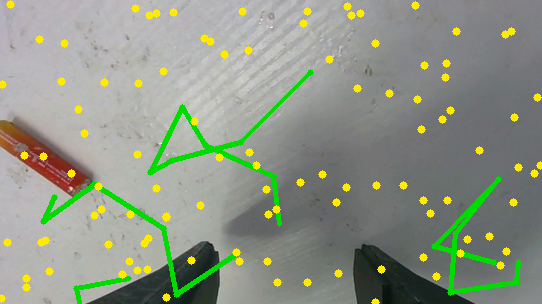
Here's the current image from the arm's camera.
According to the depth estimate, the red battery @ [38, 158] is 15.3 centimetres from the camera.
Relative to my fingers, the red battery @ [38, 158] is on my left.
